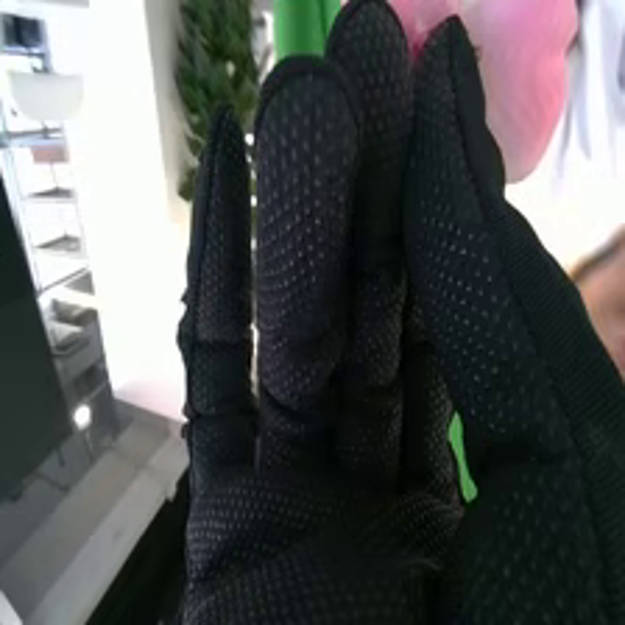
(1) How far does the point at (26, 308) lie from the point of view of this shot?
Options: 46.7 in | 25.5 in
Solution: 25.5 in
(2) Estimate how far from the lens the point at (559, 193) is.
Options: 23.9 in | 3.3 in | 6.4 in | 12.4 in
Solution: 23.9 in
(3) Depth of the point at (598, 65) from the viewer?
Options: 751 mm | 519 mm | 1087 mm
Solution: 519 mm
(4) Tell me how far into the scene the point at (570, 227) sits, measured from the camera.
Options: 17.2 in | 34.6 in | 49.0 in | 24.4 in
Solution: 24.4 in
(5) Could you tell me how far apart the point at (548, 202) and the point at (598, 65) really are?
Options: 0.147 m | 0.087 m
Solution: 0.147 m
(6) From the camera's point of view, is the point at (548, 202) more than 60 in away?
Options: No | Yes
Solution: No
